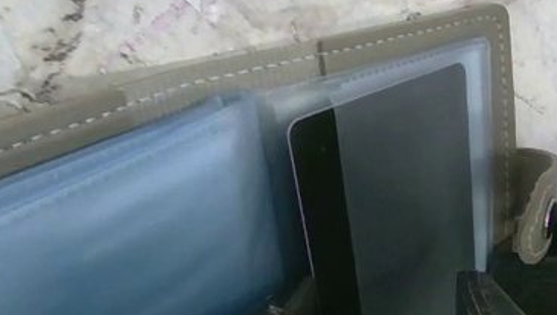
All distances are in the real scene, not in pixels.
Input: What's the distance between the point at column 131, row 254 and the point at column 19, row 124?
Output: 0.03 m
Input: the depth at the point at column 291, row 11?
Output: 0.14 m
Input: how far away is the point at column 19, row 124 from the camera in this shot
Output: 0.12 m
Input: Which object, the point at column 449, row 14 or the point at column 84, row 2, has more distance to the camera?
Output: the point at column 449, row 14
